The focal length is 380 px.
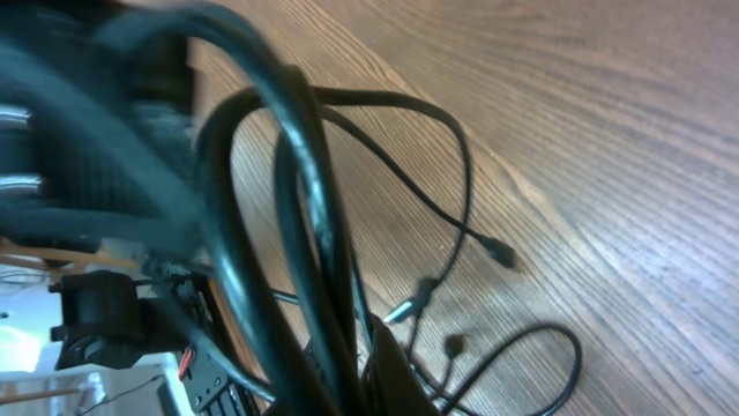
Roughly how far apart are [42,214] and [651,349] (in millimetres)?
336

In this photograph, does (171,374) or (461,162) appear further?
(171,374)

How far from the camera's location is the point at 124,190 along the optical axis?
0.106m

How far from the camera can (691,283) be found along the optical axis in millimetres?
248

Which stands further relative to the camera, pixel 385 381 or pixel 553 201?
pixel 553 201

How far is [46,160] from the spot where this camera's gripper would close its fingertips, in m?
0.106

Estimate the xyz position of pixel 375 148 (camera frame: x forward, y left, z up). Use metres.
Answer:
(0.411, -0.011, 0.063)

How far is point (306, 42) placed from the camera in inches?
20.37

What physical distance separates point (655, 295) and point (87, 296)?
1.564 ft

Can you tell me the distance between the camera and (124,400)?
1.947 meters

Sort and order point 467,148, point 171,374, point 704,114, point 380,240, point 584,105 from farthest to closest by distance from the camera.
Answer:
point 171,374, point 380,240, point 467,148, point 584,105, point 704,114

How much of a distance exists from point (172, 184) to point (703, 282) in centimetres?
31.5

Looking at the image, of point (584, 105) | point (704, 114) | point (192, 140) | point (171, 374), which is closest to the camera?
point (192, 140)

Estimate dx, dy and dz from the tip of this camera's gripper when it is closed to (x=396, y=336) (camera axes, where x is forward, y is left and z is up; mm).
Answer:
(253, -29, -86)

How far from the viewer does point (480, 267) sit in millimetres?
323

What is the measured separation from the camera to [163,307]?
0.425m

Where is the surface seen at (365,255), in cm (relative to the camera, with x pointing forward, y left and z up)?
(38.6, 0.1, -5.1)

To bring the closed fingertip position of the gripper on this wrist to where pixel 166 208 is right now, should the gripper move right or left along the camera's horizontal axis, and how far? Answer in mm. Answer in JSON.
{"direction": "left", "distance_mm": 53}

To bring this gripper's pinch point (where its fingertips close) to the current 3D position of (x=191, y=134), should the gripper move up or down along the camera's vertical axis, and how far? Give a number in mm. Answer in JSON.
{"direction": "up", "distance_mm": 54}

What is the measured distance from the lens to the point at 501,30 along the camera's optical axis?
0.365 metres

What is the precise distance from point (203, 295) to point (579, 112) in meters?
0.463

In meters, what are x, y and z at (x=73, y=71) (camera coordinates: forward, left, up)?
(0.093, 0.073, 0.034)

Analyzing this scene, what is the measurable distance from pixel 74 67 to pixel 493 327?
1.010 ft

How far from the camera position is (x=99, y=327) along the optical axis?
1.133ft

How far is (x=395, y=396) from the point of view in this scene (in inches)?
2.38

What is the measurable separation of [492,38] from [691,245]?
244mm

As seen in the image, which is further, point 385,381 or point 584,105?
point 584,105
